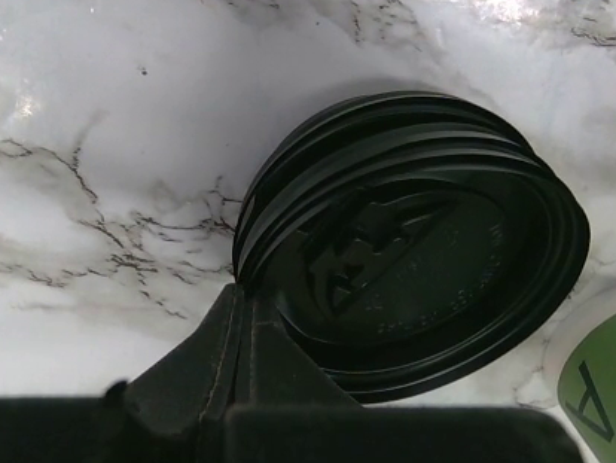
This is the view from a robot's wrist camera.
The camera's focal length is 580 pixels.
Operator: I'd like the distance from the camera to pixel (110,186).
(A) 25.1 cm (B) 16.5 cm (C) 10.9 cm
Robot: (B)
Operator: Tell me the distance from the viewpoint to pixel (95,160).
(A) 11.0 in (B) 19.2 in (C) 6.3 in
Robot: (C)
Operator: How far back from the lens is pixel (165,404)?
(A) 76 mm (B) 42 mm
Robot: (A)
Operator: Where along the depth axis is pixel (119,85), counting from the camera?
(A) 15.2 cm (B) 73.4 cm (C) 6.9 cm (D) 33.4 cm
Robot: (A)
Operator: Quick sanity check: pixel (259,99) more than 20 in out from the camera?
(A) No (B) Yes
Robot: (A)
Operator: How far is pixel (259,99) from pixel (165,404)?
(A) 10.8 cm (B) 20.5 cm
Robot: (A)
